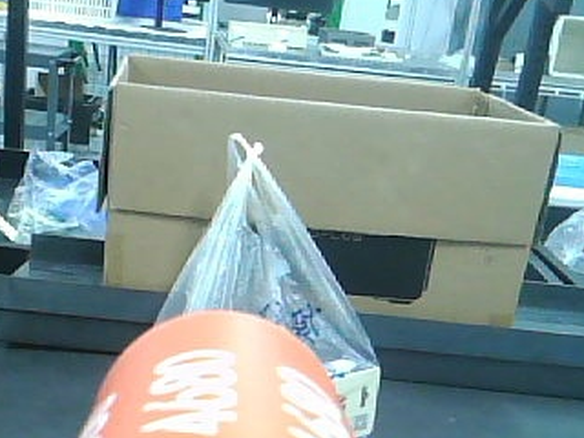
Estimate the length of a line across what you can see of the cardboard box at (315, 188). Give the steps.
Real span ≈ 44.7 cm
Endpoints: (108, 166), (540, 212)
Span in pixels = √((540 - 108)² + (212 - 166)²) = 434 px
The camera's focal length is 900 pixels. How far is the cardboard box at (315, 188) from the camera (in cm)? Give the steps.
Depth = focal length × real span / span in pixels = 900 × 44.7 / 434 = 92.7 cm
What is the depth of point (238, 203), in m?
0.752
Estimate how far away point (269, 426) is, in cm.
10.1
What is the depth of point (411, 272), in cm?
96.0
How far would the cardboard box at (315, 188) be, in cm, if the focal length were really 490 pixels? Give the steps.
Depth = focal length × real span / span in pixels = 490 × 44.7 / 434 = 50.5 cm
